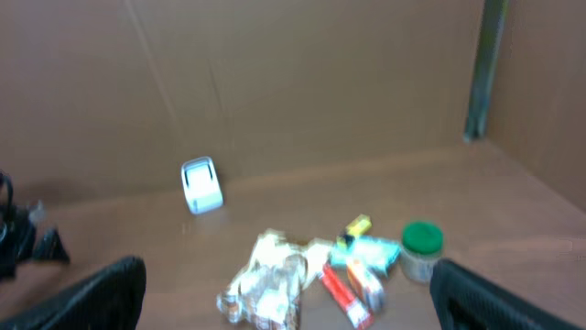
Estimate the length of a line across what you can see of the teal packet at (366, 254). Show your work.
Actual size ~ 11.6 cm
Opposite edges: (334, 249), (397, 259)
Size in pixels = sqrt((397 - 334)**2 + (259 - 249)**2) = 64 px
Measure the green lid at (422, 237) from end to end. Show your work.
Actual size ~ 6.3 cm
Opposite edges: (402, 237), (442, 237)
Size in pixels = 442 - 402 = 40 px
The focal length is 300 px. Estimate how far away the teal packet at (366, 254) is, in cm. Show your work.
Depth = focal length * actual size / size in pixels = 300 * 11.6 / 64 = 54.4 cm
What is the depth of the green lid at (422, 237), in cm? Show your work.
Depth = focal length * actual size / size in pixels = 300 * 6.3 / 40 = 47.2 cm
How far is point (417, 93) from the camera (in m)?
0.774
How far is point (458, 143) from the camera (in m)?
0.854
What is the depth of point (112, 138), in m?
0.850
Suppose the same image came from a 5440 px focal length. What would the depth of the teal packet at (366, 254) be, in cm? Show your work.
Depth = focal length * actual size / size in pixels = 5440 * 11.6 / 64 = 986.0 cm
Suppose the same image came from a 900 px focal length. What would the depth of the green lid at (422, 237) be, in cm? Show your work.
Depth = focal length * actual size / size in pixels = 900 * 6.3 / 40 = 141.8 cm
